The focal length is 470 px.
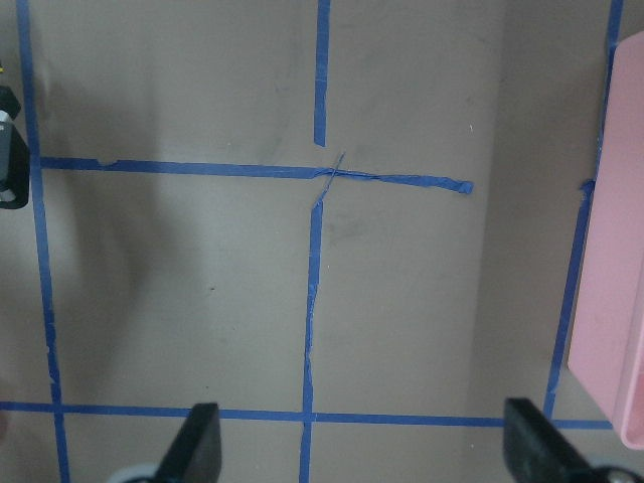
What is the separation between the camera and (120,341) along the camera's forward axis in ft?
1.449

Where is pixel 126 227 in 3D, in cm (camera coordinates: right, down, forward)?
(-17.5, -1.4, 41.5)

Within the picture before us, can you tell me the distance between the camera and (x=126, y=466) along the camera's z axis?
475mm

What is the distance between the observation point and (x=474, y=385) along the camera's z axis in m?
0.454

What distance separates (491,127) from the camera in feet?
1.296

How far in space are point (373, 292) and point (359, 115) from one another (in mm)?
158

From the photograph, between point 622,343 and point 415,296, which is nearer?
point 622,343

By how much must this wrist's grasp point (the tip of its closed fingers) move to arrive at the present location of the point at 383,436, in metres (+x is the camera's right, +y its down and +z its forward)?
(0.048, 0.135, 0.307)

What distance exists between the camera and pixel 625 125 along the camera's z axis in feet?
1.195

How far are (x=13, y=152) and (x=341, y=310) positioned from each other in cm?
28.4

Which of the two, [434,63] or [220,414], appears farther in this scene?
[220,414]

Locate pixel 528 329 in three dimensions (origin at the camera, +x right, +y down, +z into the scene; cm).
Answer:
(19.4, 8.1, 44.0)

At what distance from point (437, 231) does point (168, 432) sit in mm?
328

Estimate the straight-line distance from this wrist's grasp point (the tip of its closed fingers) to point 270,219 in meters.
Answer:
0.272

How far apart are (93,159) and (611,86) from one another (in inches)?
17.35

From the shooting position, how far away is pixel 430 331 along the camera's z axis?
1.445ft

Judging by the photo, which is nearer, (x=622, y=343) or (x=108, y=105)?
(x=622, y=343)

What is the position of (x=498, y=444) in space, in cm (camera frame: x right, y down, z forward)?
(17.7, 20.3, 47.0)

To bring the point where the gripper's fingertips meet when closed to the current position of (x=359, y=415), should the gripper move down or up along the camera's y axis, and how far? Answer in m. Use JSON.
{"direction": "down", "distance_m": 0.112}

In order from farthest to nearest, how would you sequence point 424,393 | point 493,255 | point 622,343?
point 424,393
point 493,255
point 622,343

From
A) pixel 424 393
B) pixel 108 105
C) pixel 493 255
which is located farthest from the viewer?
pixel 424 393

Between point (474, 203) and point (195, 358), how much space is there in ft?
0.969

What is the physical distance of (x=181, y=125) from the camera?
1.292ft

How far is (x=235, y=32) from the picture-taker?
376mm

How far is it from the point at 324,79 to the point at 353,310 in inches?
8.08

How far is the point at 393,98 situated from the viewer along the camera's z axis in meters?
0.389

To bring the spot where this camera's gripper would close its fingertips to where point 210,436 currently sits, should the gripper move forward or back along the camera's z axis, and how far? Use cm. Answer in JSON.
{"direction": "back", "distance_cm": 2.6}
